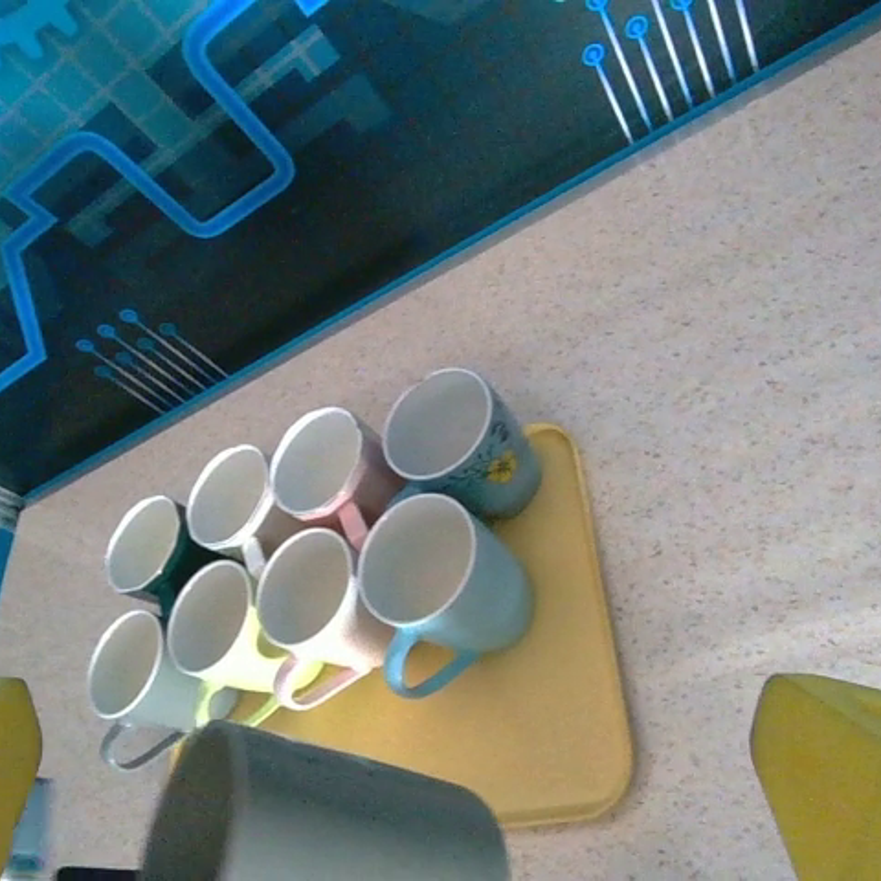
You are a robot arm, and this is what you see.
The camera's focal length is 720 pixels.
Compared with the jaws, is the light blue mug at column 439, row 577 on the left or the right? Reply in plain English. In the photo, the light blue mug at column 439, row 577 is found to the right of the gripper.
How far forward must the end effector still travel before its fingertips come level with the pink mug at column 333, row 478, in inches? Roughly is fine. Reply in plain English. The pink mug at column 333, row 478 lies ahead of the gripper tips, along the gripper axis, by 15 in.
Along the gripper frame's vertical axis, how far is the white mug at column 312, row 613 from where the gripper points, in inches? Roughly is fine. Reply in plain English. For the arm to point straight at the white mug at column 312, row 613, its up/down shift in the tool frame is 9 in down.
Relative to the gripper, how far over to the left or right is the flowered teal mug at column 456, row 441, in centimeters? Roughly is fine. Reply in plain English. Lining my fingers up with the flowered teal mug at column 456, row 441 takes a sideways move of 4 cm right.
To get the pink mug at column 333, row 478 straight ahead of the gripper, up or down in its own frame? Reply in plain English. To aim directly at the pink mug at column 333, row 478, the end effector must shift, in its own frame, down.
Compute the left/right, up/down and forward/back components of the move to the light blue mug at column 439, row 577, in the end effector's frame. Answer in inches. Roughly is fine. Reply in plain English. The hand-frame displacement from the fingertips to the light blue mug at column 439, row 577 is 1 in right, 7 in down and 11 in forward.
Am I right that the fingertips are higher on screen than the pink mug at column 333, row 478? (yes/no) No.
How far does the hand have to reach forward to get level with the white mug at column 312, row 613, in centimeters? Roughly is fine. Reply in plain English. Only counting the approach direction, the white mug at column 312, row 613 is forward of the fingertip plane by 31 cm.
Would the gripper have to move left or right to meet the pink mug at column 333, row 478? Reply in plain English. The side of the gripper that the pink mug at column 333, row 478 is on is the left.
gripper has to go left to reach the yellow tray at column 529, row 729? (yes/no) No
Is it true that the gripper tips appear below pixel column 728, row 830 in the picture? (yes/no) No.
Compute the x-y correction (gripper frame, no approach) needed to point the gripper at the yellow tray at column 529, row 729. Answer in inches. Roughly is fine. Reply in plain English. Aligning the claw with the yellow tray at column 529, row 729 in the gripper frame takes 3 in right and 11 in down.
